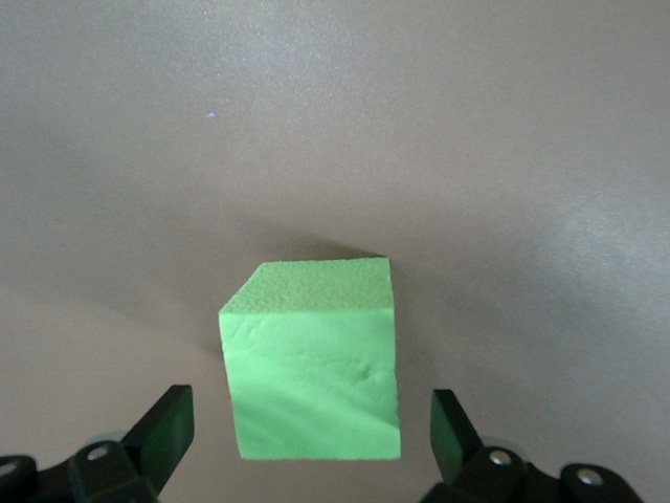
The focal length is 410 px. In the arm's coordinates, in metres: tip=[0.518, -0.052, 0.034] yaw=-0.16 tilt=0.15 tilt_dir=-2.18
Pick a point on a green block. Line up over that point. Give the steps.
Green block: pixel (312, 362)
Going straight down, the gripper lands at: (312, 409)
Error right in the picture ≈ 0.002 m
Error up in the picture ≈ 0.030 m
Picture right, in the arm's axes = (cos(yaw), sin(yaw)) = (cos(-0.16), sin(-0.16)) = (0.987, -0.159)
Picture up, in the arm's axes = (-sin(yaw), cos(yaw)) = (0.159, 0.987)
Move = error right × picture right + error up × picture up = 0.002 × (0.987, -0.159) + 0.030 × (0.159, 0.987) = (0.007, 0.029) m
New position = tip + move = (0.518, -0.052) + (0.007, 0.029) = (0.525, -0.023) m
Distance to move = √(0.007² + 0.029²) = 0.030 m
Lined up to begin with (within 0.02 m)? 0.030 ≥ 0.02, so no
